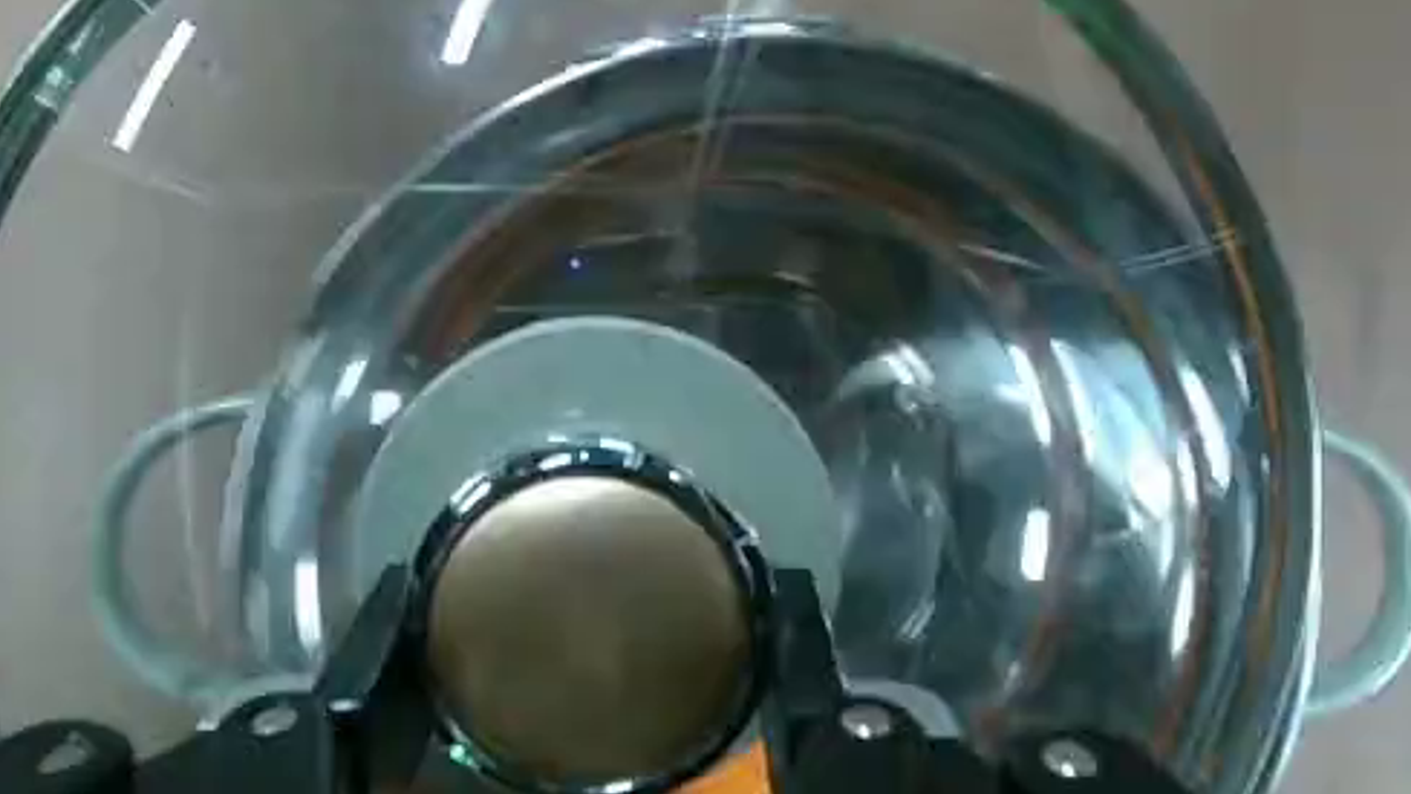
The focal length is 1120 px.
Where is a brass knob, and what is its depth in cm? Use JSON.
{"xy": [590, 636], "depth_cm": 14.0}
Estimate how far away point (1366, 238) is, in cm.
39.0
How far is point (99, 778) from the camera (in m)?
0.100
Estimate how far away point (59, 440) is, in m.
0.343
